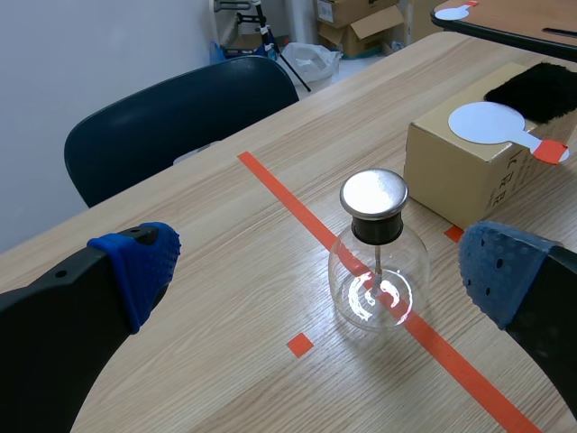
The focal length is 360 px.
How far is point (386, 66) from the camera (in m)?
0.686
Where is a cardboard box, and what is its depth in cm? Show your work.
Pixel: (365, 35)
Opposite edges: (359, 20), (366, 51)
Apparent span = √((366 − 359)² + (51 − 20)²) = 32 px
True span ≈ 18.7 cm
Depth = focal length × true span / apparent span = 360 × 18.7 / 32 = 210.4 cm
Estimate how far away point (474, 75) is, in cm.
61.1
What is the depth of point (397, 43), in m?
2.208
